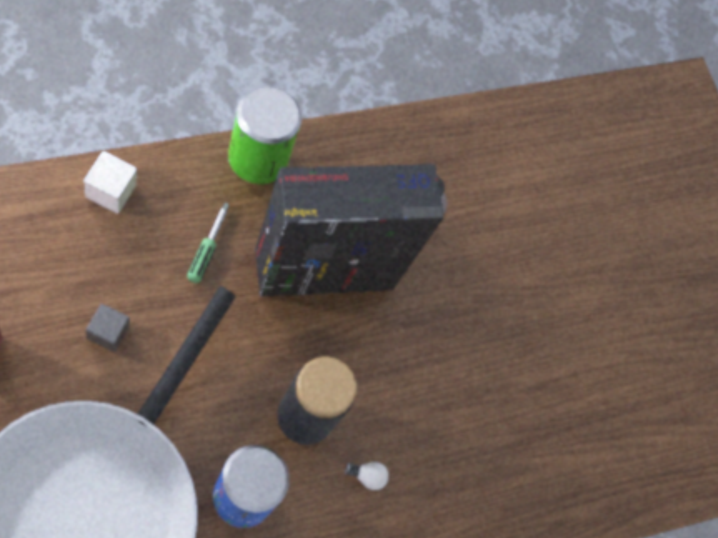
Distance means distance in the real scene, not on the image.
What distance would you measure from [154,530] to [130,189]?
39.9 cm

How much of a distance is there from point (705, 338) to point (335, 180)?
1.821 feet

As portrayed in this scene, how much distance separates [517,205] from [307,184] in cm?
38.5

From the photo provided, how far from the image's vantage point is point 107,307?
1086mm

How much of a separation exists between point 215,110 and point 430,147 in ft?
3.503

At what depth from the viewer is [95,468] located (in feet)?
3.440

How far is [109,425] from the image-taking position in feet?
3.451

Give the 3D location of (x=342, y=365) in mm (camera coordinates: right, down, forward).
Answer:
(-17, 98, 1012)

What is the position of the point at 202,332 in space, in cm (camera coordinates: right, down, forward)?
(-17.0, 6.8, 106.8)

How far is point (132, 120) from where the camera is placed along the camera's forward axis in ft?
7.227

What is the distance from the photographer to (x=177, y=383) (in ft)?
3.468

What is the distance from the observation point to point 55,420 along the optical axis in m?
1.035

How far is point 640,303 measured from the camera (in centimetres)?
127.5

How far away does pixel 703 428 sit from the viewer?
1.229m

